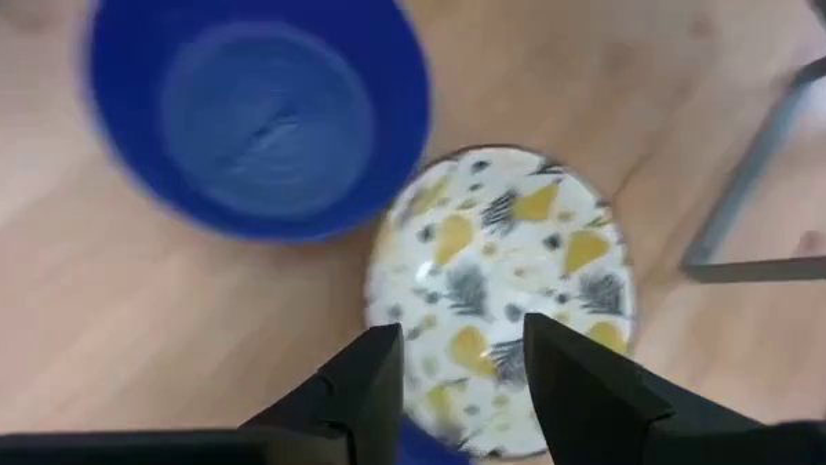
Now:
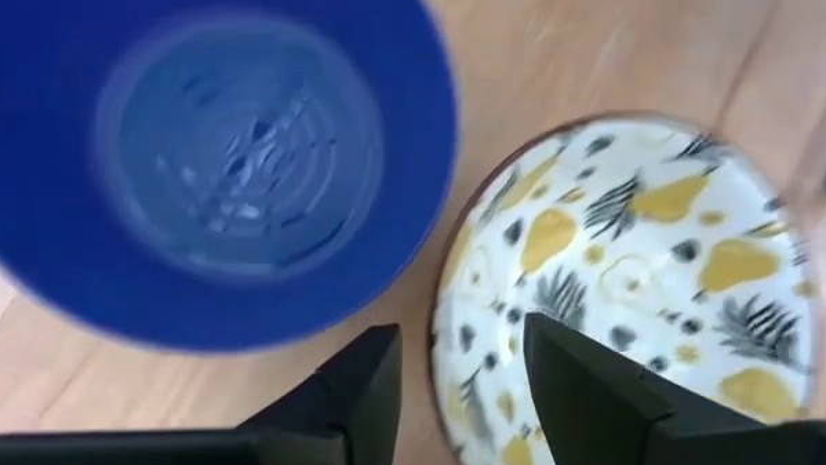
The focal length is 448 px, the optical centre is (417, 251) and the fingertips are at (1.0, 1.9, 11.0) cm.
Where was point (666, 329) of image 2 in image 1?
[545, 302]
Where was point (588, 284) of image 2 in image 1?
[487, 273]
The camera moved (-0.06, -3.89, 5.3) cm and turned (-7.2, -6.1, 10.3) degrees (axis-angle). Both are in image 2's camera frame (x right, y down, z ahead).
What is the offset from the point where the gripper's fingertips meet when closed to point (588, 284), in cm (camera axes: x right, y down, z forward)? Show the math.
In image 1: (487, 273)
Lens distortion: small
Corrected for the turn = (487, 273) rotated by (7.2, 6.1, -10.3) degrees = (535, 199)
Shift in y = 199 − 284 = -85 px
Pixels from centre = 199 − 251 = -52 px
Depth = (focal length × move down − pixels from centre × move ahead) ÷ shift = (448 × (-3.89) − (-52) × 5.3) ÷ (-85) = (-1742.72 − (-275.6)) ÷ (-85) = -1467.12 ÷ (-85) = 17.3 cm
Right of the camera = (x − centre x) × depth ÷ focal length = (588 − 417) × 17.3 ÷ 448 = 6.6 cm
Down from the camera = (y − centre y) × depth ÷ focal length = (284 − 251) × 17.3 ÷ 448 = 1.3 cm
From the fingertips = (right, down, depth) − fingertips = (6.6, 1.3, 17.3) − (1.0, 1.9, 11.0) = (5.6, -0.6, 6.3) cm
Between the fingers? no
